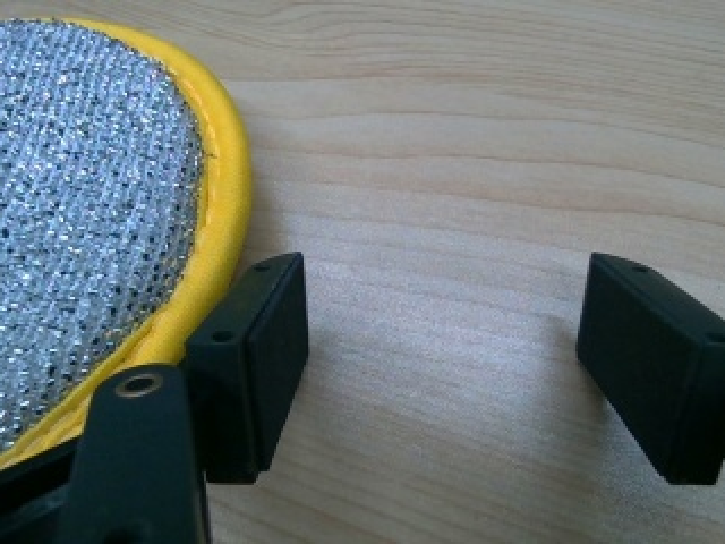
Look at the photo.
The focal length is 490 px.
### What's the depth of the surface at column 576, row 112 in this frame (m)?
0.136

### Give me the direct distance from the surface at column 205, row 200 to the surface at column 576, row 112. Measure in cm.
10.3

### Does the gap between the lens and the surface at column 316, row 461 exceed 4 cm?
Yep

